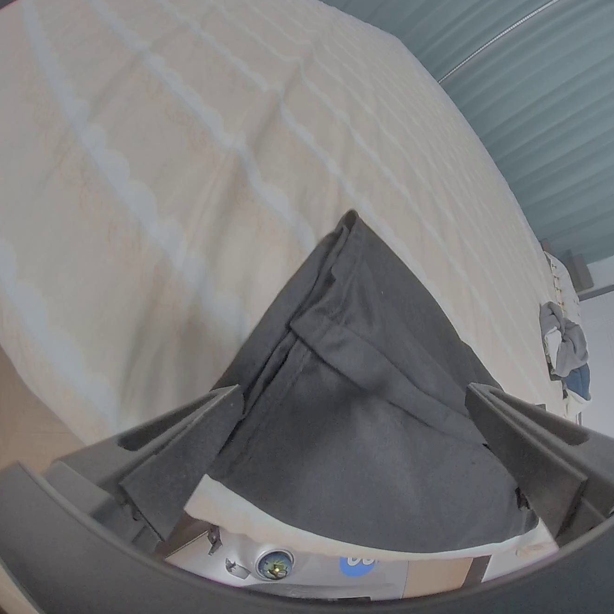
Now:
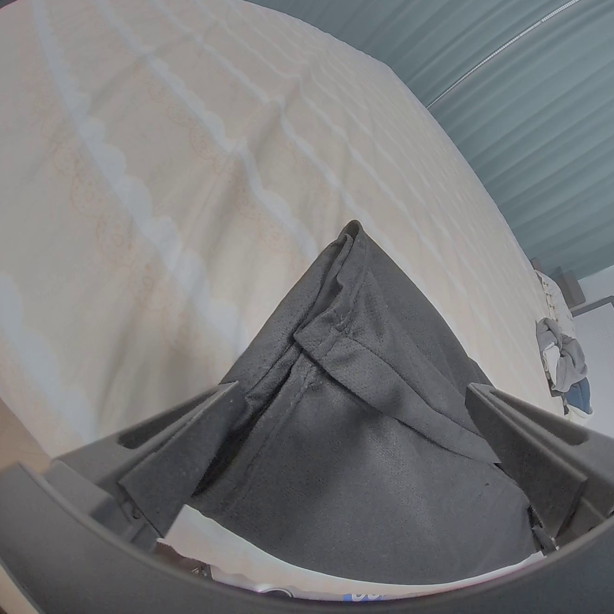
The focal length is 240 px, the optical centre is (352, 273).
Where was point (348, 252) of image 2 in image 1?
[343, 244]
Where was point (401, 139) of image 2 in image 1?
[407, 118]
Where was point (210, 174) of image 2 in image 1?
[210, 172]
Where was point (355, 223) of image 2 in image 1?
[352, 213]
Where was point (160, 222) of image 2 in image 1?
[166, 223]
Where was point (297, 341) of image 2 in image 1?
[293, 329]
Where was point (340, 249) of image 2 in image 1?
[336, 240]
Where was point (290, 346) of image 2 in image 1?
[288, 332]
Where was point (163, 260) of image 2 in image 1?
[171, 259]
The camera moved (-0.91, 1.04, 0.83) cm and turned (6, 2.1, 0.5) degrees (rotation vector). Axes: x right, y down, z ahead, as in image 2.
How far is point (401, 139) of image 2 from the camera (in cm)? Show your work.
Match in image 1: (407, 118)
Lens distortion: too large to triangulate
Estimated depth ≈ 41.9 cm
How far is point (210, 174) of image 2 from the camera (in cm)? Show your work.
Match in image 1: (210, 172)
Lens distortion: too large to triangulate
Estimated depth ≈ 12.4 cm
